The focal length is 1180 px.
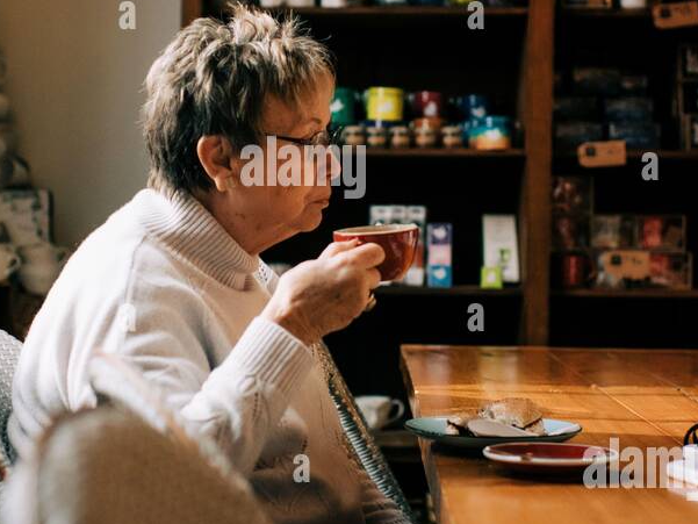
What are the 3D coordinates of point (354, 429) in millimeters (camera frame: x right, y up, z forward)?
(8, -263, 1867)

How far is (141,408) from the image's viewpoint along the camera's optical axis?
2.90ft

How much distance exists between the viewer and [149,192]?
163 cm

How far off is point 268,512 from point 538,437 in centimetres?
35

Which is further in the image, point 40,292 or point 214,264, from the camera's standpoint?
point 40,292

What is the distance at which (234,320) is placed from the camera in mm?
1573

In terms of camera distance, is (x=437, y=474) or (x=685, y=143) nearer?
(x=437, y=474)

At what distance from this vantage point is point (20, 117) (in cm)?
399

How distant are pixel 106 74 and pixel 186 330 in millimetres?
2768

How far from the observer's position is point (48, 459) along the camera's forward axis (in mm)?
771

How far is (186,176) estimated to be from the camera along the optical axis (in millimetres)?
1616

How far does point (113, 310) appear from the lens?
1348mm

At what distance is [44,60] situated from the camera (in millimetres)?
3995

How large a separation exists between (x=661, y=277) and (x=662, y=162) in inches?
15.7

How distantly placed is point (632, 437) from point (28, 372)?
0.79 metres

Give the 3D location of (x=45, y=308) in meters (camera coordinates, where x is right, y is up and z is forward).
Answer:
(-0.38, -0.06, 1.45)

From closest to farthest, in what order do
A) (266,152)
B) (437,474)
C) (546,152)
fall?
(437,474)
(266,152)
(546,152)

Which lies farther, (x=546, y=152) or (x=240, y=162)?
(x=546, y=152)

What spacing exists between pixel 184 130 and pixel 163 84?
0.09 metres

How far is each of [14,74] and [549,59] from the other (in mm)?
1806

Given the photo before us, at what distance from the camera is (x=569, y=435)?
59.9 inches

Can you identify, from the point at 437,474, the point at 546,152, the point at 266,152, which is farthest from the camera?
the point at 546,152

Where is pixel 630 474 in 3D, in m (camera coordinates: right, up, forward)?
(0.32, -0.24, 1.35)
